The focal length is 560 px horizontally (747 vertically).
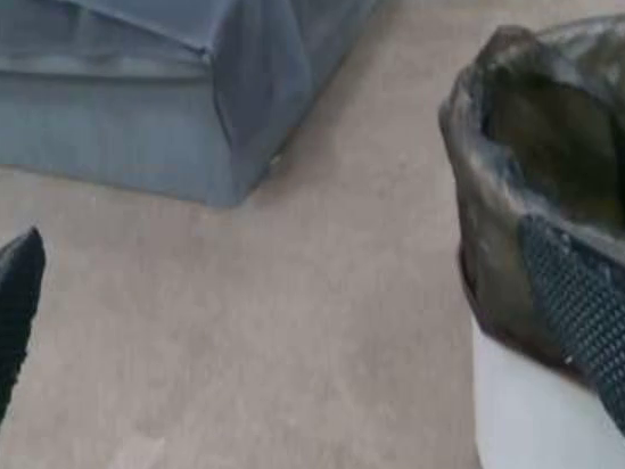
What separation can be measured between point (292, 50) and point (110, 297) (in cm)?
35.6

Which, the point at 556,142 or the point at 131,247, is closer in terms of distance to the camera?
the point at 556,142

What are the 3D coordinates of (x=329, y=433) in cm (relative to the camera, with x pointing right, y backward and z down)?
(1.4, -57.0, 14.9)

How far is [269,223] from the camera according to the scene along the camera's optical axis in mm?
828

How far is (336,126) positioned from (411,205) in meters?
0.228

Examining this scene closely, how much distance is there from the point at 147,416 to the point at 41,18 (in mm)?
488

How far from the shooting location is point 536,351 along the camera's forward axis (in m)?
0.385

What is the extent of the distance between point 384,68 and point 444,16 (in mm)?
239

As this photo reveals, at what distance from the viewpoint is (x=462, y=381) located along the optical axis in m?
0.601

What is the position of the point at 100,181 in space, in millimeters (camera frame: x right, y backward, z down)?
(-378, -957, -69)

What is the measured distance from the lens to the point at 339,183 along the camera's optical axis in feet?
2.903

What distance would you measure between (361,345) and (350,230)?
17.8 centimetres

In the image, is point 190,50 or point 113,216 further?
point 113,216

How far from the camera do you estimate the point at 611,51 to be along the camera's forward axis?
488 mm

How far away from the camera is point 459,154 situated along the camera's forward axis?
0.381 meters

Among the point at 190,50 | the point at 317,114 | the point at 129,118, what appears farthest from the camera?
the point at 317,114

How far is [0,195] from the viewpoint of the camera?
966 millimetres

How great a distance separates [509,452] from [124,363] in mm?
416

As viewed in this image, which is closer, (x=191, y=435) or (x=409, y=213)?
(x=191, y=435)

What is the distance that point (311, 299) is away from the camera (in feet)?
2.362

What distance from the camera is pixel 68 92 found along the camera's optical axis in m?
0.872

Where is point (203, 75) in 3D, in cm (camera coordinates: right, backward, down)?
(-14.6, -72.8, -15.7)

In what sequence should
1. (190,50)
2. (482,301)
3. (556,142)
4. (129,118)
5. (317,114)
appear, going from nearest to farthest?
1. (482,301)
2. (556,142)
3. (190,50)
4. (129,118)
5. (317,114)
